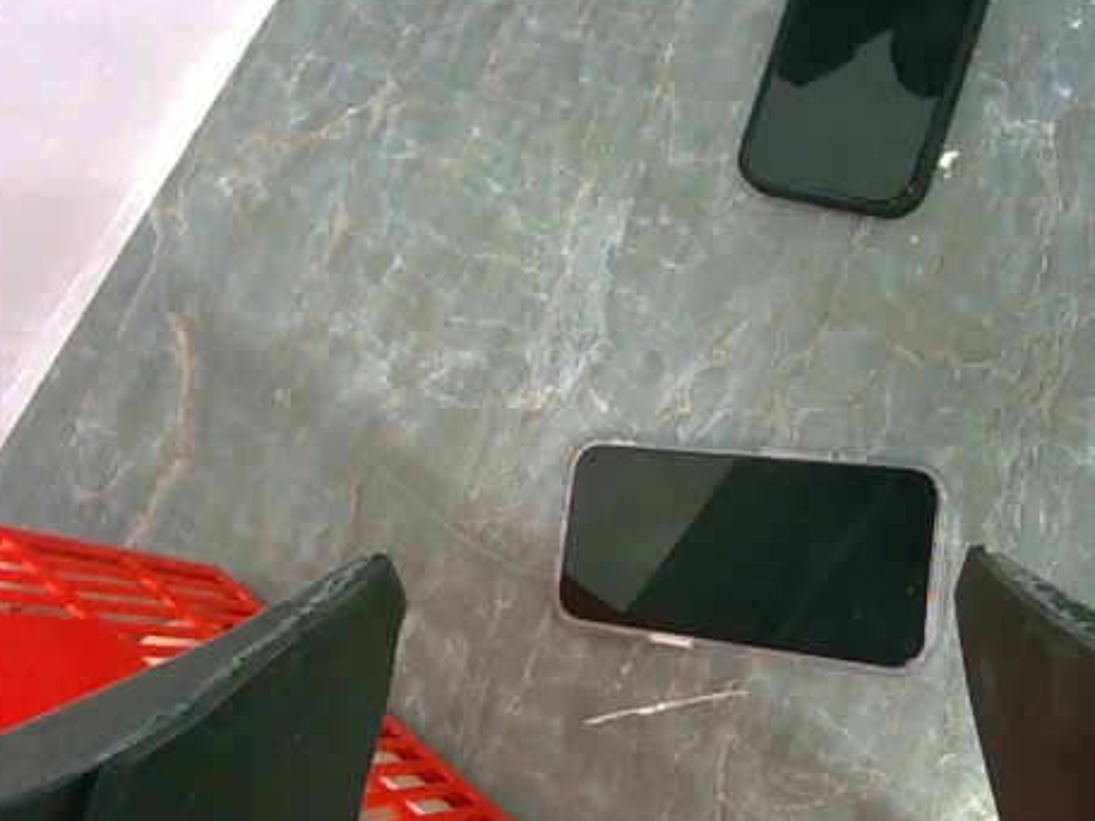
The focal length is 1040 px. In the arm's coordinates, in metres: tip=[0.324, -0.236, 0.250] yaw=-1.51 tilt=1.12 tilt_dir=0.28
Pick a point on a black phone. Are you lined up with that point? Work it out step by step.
Black phone: at (728, 548)
Spot straight below the gripper: (964, 616)
Error right in the image ≈ -0.084 m
Error up in the image ≈ 0.026 m
Image right, in the arm's axes = (cos(yaw), sin(yaw)) = (cos(-1.51), sin(-1.51)) = (0.061, -0.998)
Image up, in the arm's axes = (-sin(yaw), cos(yaw)) = (0.998, 0.061)
Move = error right × image right + error up × image up = -0.084 × (0.061, -0.998) + 0.026 × (0.998, 0.061) = (0.021, 0.085) m
New position = tip + move = (0.324, -0.236) + (0.021, 0.085) = (0.345, -0.151) m
Distance to move = √(0.021² + 0.085²) = 0.088 m
Lined up (within 0.02 m)? 0.088 ≥ 0.02, so no
